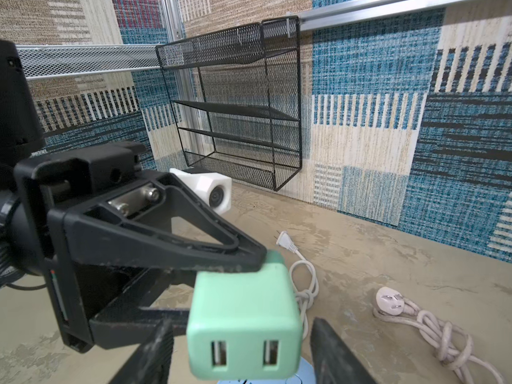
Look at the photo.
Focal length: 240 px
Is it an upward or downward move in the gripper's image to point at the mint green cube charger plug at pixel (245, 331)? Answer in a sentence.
To point straight at the mint green cube charger plug at pixel (245, 331), the robot's hand shifts in its camera picture up.
